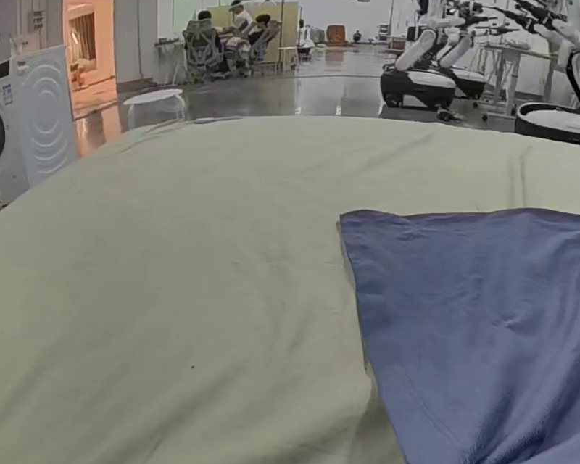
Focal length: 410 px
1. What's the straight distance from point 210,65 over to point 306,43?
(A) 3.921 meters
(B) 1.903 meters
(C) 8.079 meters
(B) 1.903 meters
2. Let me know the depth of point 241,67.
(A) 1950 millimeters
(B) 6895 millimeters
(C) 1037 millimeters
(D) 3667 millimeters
(B) 6895 millimeters
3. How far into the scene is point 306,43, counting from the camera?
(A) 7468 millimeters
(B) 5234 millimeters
(A) 7468 millimeters
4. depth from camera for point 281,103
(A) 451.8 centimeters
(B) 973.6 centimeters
(A) 451.8 centimeters
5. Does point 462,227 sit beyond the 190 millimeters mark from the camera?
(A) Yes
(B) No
(A) Yes
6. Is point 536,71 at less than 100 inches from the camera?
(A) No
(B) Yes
(A) No
